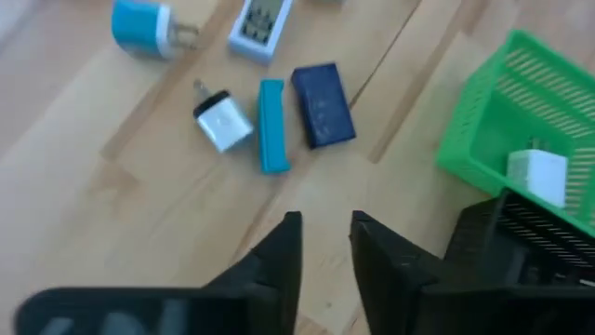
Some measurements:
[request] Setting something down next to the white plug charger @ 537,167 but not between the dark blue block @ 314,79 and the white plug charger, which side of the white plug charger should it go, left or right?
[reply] right
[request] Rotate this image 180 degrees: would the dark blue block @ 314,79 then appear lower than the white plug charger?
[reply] yes
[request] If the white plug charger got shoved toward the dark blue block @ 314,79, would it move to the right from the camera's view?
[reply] no
